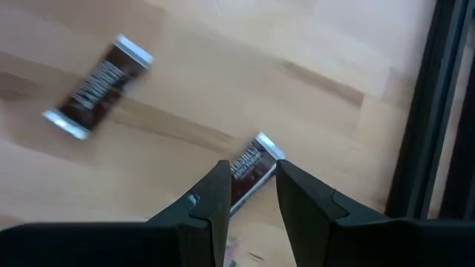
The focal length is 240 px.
**Estimate the distance from the camera to the dark mini bar at pixel [249, 172].
A) 187 mm B) 274 mm C) 127 mm**
A) 187 mm

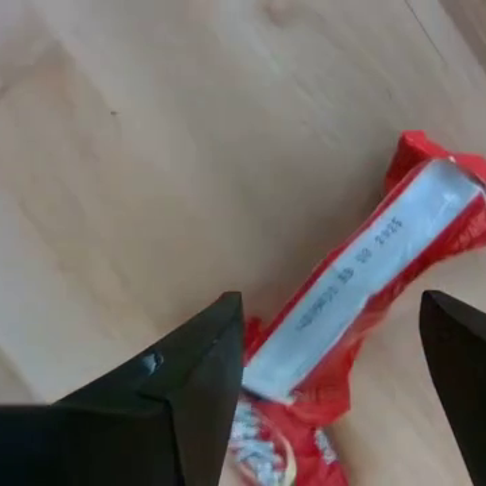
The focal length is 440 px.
**Estimate the distance from the camera to the red-wrapped candy bar at pixel [375, 289].
A) 480 mm B) 100 mm C) 219 mm**
B) 100 mm

